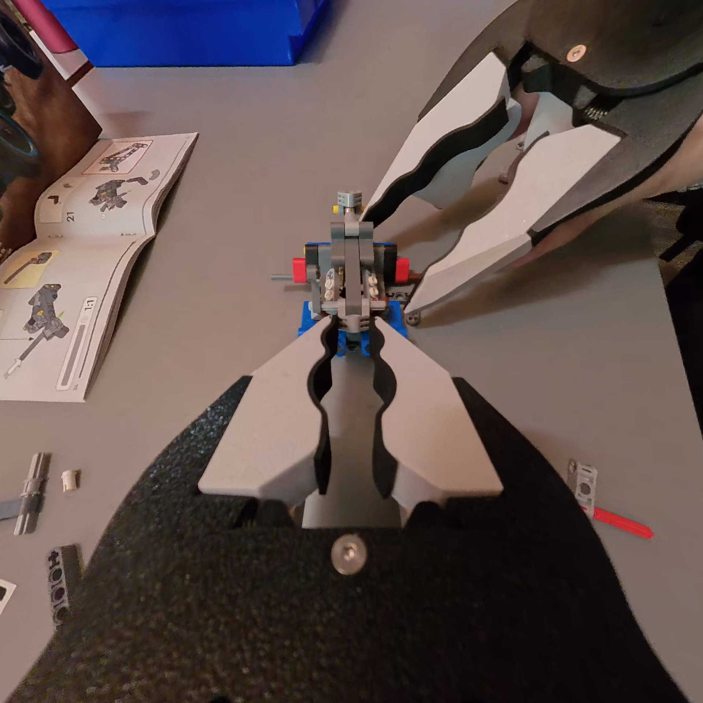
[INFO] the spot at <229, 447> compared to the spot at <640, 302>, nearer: the spot at <229, 447>
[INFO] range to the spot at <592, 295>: 7 inches
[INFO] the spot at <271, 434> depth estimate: 3 inches
